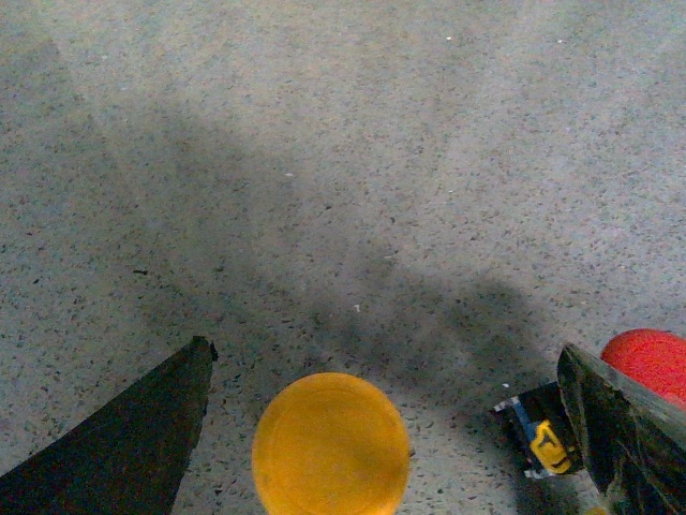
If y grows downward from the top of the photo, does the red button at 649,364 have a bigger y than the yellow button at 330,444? No
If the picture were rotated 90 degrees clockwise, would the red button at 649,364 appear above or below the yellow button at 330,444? Below
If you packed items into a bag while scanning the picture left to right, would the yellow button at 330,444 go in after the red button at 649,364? No
